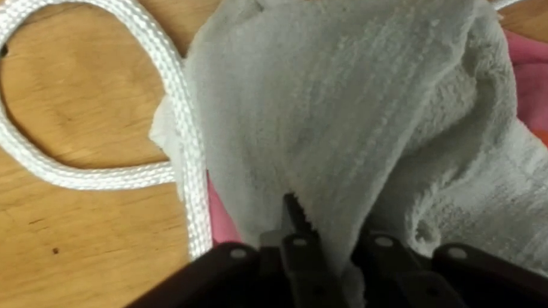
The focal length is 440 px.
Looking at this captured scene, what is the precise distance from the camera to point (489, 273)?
11.5 centimetres

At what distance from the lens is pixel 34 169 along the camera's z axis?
268mm

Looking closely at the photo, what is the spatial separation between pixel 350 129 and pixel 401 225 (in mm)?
36

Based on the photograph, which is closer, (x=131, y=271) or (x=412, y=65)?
(x=412, y=65)

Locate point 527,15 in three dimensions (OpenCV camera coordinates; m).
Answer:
(0.132, -0.072, 0.244)

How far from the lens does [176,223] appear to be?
0.927 feet

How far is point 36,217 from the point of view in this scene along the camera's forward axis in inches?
11.12

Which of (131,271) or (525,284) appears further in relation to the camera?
(131,271)

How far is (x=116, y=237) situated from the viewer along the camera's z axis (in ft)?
0.939

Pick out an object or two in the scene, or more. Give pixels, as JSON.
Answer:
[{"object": "grey cloth", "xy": [307, 84]}]

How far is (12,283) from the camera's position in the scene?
0.298 meters

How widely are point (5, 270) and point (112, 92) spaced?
0.513 ft

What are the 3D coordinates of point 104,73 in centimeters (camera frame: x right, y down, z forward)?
(-10.0, -4.8, 25.4)

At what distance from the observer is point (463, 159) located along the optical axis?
0.157m

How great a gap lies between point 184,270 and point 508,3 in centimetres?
22.3

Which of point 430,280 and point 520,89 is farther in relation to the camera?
point 520,89

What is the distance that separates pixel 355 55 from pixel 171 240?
0.620 ft

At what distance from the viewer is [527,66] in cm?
24.7
